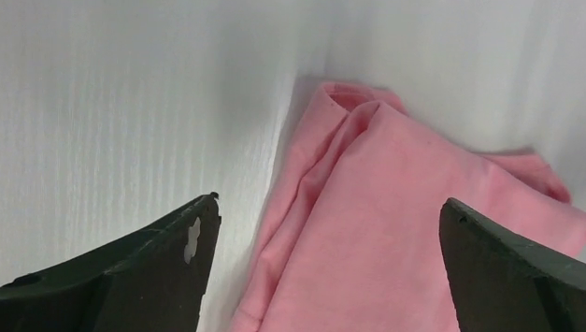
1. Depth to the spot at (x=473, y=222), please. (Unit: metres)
Roughly 0.113 meters
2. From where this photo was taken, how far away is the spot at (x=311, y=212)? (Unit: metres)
Roughly 0.236 meters
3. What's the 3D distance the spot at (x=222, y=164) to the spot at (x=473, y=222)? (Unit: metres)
Roughly 0.139 meters
